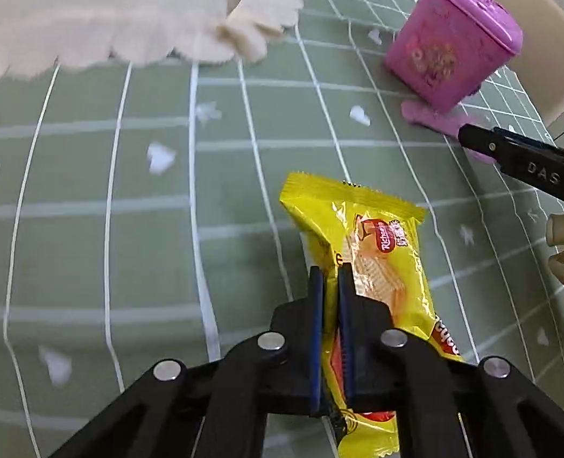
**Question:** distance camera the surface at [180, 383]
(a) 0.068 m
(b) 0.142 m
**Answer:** (a) 0.068 m

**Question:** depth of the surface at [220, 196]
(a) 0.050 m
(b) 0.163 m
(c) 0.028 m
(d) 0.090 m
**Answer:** (b) 0.163 m

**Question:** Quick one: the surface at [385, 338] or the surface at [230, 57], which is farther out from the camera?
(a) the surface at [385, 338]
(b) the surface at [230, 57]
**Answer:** (b) the surface at [230, 57]

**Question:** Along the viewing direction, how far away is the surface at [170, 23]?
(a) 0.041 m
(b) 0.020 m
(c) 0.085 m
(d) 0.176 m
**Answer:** (d) 0.176 m

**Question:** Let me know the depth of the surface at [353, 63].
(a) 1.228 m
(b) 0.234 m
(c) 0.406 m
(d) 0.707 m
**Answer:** (b) 0.234 m

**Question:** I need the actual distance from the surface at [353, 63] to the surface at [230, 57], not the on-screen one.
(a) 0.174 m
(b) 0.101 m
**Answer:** (b) 0.101 m

